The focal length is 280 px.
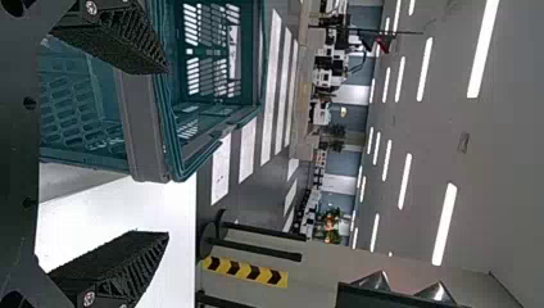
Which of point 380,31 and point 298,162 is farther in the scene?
point 298,162

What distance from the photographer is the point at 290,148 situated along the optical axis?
6784 millimetres

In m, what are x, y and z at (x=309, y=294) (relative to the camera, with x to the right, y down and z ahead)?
(0.323, 1.215, 2.370)

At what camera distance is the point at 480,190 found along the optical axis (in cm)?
306.9

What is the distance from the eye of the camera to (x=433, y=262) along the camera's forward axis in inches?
156.46

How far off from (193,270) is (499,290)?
9.766 ft

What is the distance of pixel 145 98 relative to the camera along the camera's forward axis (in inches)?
8.78

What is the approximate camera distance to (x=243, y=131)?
3.230 m

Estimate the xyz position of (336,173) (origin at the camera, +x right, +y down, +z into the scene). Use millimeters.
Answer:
(3353, 1098, 14452)

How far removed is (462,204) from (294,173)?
5.000 metres

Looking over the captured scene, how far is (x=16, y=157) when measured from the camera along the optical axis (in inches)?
4.56

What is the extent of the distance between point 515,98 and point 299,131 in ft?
15.399

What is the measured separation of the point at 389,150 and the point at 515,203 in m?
5.792

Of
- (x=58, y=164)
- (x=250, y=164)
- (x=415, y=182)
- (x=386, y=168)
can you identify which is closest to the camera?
(x=58, y=164)

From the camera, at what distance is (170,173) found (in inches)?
9.89

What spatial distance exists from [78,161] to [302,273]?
8.234 feet

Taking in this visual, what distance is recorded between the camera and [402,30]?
319.49 inches

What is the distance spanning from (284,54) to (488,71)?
291.9 cm

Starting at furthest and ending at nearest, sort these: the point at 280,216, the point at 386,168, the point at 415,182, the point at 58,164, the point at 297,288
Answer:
the point at 386,168, the point at 280,216, the point at 415,182, the point at 297,288, the point at 58,164

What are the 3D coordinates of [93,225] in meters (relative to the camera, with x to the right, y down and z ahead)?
(-0.233, 0.095, 0.359)

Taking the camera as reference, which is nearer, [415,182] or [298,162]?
[415,182]

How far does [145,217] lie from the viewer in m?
0.466

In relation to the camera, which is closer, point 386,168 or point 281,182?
point 281,182
